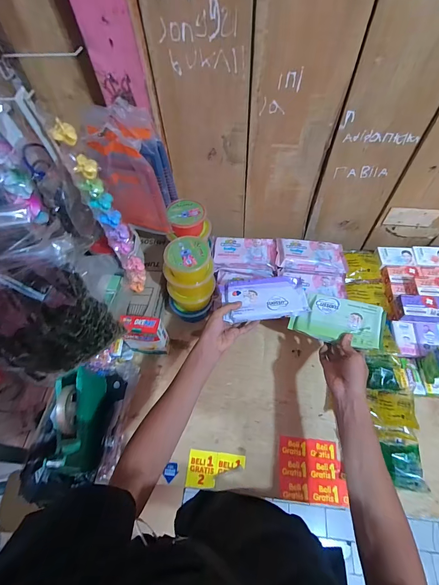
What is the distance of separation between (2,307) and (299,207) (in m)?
0.740

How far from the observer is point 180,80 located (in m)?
0.579

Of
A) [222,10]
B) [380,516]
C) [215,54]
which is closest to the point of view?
[380,516]

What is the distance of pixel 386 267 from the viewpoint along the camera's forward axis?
2.545ft

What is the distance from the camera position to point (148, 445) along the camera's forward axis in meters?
0.436

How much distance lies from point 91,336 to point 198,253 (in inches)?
11.19

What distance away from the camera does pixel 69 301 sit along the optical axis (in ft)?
1.198

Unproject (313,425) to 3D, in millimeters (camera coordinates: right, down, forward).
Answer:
(208, 294, 638)

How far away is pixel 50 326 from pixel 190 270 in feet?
0.970

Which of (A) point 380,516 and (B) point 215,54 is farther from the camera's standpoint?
(B) point 215,54

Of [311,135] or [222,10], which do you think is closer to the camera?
[222,10]

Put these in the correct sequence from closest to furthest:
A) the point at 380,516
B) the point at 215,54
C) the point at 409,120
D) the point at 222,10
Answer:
1. the point at 380,516
2. the point at 222,10
3. the point at 215,54
4. the point at 409,120

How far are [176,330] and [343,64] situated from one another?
680mm

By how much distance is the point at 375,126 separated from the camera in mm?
615

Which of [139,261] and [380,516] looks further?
[139,261]

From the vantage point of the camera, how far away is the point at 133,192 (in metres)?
0.621

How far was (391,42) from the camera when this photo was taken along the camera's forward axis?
1.639 feet

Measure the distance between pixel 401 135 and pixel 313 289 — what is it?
38.1 centimetres

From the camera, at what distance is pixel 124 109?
1.800ft

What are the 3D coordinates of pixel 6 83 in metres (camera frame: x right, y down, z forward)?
(-0.369, -0.361, 0.497)

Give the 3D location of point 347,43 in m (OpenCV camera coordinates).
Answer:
(0.227, -0.443, 0.511)

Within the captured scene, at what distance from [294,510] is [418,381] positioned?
907mm

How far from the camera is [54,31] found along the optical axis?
543 millimetres
